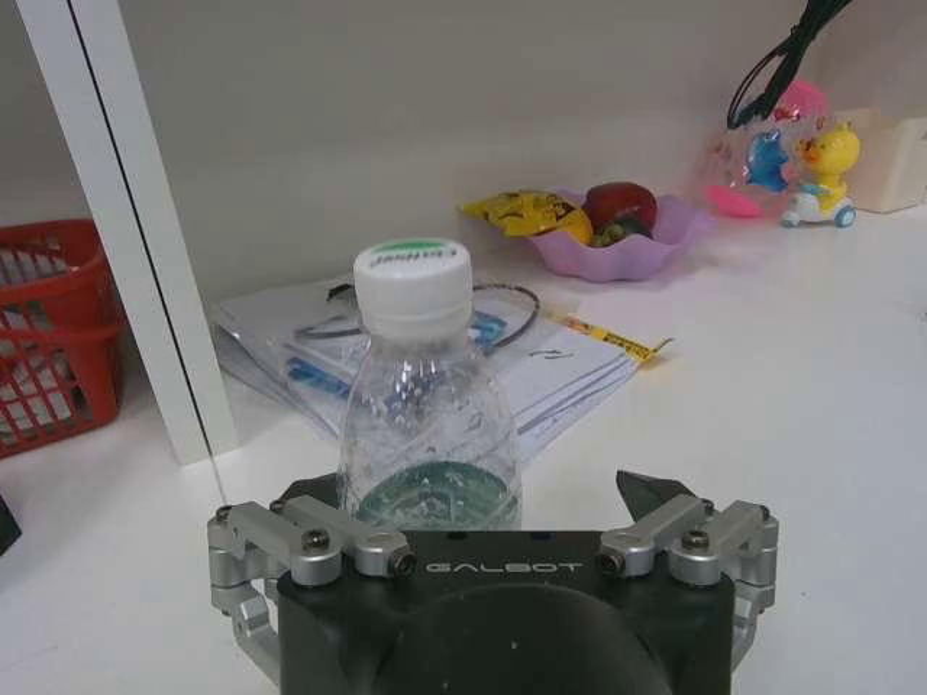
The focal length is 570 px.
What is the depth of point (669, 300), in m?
0.550
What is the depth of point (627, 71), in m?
0.692
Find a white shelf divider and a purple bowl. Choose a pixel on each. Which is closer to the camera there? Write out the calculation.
White shelf divider: pixel (132, 233), depth ~ 29.0 cm
Purple bowl: pixel (616, 239), depth ~ 57.1 cm
Compare the depths: 29.0 < 57.1
Closer: white shelf divider
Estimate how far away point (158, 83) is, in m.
0.465
